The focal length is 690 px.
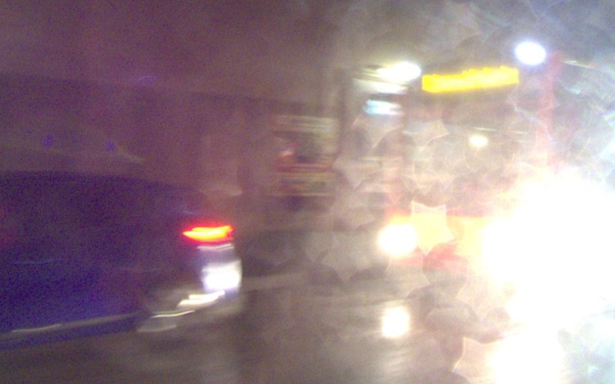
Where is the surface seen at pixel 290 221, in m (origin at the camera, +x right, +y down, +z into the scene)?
(-0.30, 0.54, 13.10)

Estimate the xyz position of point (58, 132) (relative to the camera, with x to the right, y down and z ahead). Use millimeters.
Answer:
(-3754, -876, 10631)

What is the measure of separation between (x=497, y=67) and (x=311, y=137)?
5.58 m

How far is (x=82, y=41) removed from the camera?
10819 mm

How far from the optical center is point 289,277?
8953mm

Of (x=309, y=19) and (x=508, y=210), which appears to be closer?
(x=508, y=210)

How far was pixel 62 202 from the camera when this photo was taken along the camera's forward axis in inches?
211

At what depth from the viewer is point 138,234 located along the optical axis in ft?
18.5

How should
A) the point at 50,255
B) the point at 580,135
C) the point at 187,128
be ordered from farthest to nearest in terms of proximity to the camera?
the point at 187,128
the point at 580,135
the point at 50,255

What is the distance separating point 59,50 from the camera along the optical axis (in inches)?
417

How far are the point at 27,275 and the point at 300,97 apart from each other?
27.9 ft

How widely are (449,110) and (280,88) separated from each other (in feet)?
15.5

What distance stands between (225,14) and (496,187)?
6148 mm

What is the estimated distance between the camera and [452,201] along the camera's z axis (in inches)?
329

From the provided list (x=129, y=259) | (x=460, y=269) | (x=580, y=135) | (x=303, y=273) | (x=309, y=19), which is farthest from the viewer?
(x=309, y=19)

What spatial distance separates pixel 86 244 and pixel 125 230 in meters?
0.33

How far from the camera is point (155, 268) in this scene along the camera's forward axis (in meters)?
5.70

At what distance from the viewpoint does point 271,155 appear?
12.8 m

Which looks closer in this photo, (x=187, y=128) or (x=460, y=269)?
(x=460, y=269)

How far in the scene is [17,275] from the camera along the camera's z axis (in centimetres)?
509

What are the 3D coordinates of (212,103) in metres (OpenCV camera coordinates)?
(-1.64, -1.49, 12.06)

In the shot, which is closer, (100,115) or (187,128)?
(100,115)

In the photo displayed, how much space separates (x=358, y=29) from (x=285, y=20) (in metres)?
1.77
